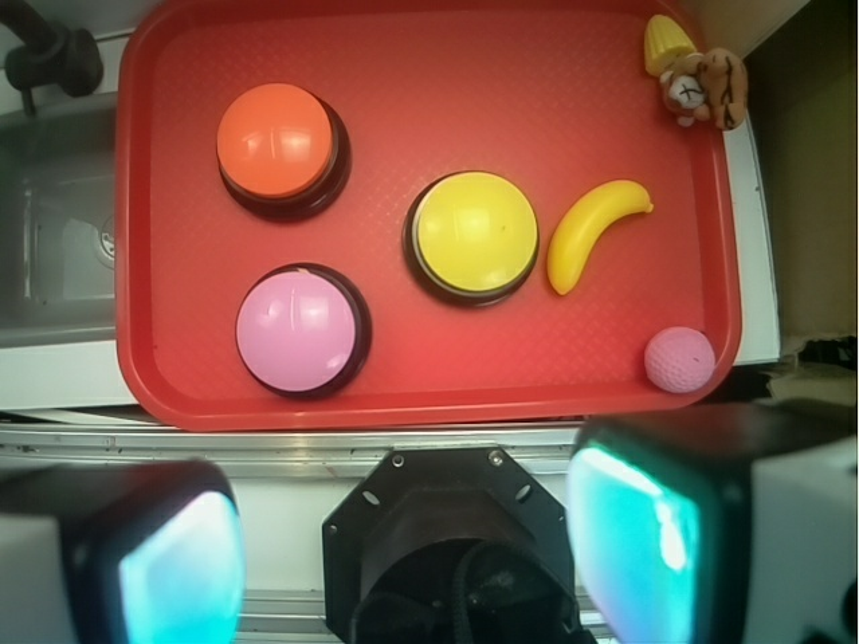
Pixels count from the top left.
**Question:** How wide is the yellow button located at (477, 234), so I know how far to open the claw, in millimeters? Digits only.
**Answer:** 74

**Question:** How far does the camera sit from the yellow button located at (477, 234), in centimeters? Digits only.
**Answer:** 26.0

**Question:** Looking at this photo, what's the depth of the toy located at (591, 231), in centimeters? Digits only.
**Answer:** 27.5

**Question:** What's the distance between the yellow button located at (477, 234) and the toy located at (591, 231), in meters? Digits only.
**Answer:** 0.076

